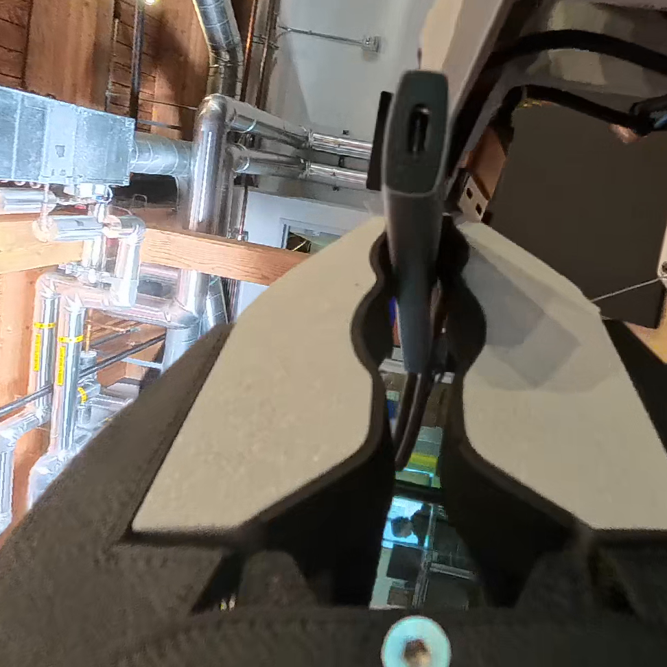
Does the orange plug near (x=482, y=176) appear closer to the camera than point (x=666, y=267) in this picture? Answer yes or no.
yes
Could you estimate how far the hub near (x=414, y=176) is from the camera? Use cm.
8 cm
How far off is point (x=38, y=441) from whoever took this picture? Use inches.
137 in
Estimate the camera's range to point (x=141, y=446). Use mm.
79 mm
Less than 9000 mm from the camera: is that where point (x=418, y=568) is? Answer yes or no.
yes
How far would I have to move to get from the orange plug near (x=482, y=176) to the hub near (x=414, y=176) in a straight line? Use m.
0.06 m
